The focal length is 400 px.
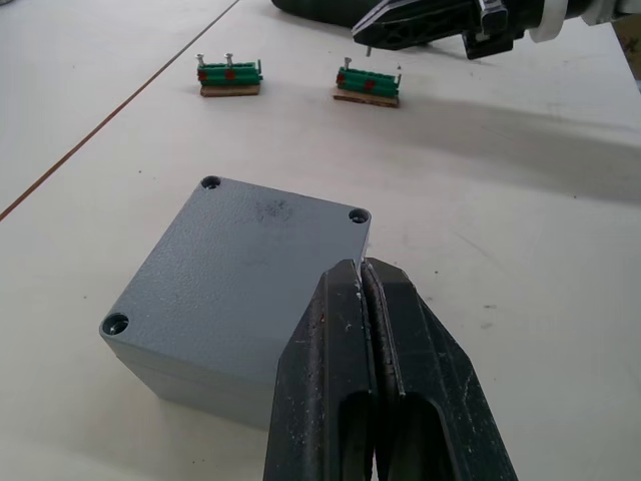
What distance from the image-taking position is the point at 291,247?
5.55 inches

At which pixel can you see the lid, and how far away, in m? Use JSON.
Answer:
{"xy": [241, 270], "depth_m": 0.134}

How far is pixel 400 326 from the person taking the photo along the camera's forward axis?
6.7cm

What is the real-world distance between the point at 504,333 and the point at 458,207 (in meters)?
0.08

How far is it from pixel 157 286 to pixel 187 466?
0.07 metres

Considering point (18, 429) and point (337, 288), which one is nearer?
point (337, 288)

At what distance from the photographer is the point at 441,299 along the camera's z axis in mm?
191

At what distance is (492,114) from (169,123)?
0.783ft

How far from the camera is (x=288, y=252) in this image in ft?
0.46

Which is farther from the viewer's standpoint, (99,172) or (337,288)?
(99,172)

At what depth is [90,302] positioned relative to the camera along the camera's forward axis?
0.599ft

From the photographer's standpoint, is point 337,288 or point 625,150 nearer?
point 337,288

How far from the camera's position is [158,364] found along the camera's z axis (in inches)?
4.76

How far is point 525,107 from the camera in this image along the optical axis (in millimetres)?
311

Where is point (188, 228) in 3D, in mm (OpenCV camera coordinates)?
(-48, -3, 145)

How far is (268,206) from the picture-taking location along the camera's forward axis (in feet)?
0.50

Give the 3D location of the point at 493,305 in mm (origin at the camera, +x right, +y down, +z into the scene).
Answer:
(84, 32, 190)

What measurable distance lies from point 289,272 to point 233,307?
0.072 feet
